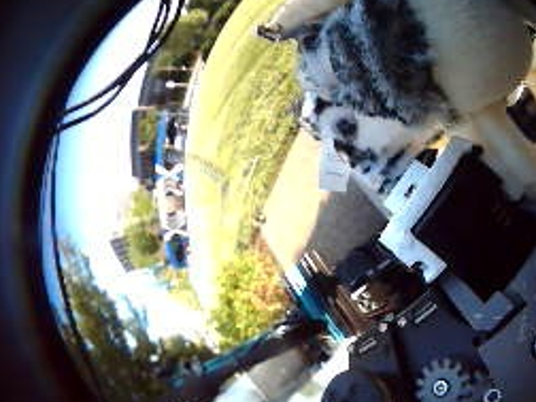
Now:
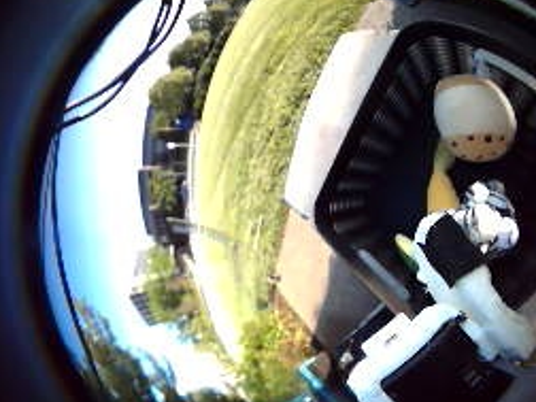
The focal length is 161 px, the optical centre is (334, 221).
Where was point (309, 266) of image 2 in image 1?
[297, 210]
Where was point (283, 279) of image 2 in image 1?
[268, 222]
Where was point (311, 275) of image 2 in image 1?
[298, 218]
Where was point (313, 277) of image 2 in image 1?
[300, 220]
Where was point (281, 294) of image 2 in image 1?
[263, 238]
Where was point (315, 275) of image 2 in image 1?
[302, 218]
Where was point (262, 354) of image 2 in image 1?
[237, 293]
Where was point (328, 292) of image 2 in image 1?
[312, 237]
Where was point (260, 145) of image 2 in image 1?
[270, 87]
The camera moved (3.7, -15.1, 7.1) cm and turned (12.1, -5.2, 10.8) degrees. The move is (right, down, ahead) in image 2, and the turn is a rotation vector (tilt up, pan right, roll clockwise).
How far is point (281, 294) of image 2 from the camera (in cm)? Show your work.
Match in image 1: (263, 238)
Lens distortion: too large to triangulate
Depth by eye ≈ 190.7 cm
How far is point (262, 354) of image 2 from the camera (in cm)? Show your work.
Match in image 1: (237, 293)
Lens distortion: too large to triangulate
Depth by eye ≈ 139.7 cm
